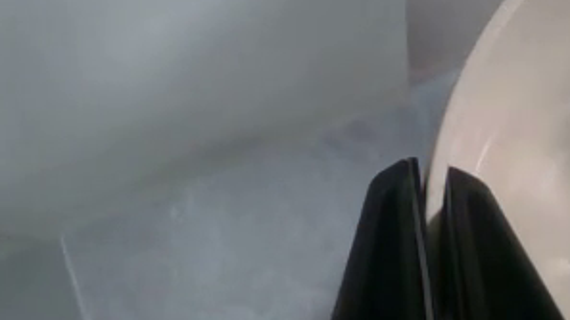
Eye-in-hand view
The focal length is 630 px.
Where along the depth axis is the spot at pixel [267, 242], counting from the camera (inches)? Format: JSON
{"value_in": 28.6}
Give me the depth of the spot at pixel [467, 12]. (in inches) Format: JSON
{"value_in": 25.9}
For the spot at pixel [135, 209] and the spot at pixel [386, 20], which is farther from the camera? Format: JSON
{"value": "spot at pixel [135, 209]"}
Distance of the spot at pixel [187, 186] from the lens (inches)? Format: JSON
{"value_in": 28.6}
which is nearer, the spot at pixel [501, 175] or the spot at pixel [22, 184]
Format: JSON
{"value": "spot at pixel [501, 175]"}
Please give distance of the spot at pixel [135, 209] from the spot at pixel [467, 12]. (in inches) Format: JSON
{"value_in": 16.6}
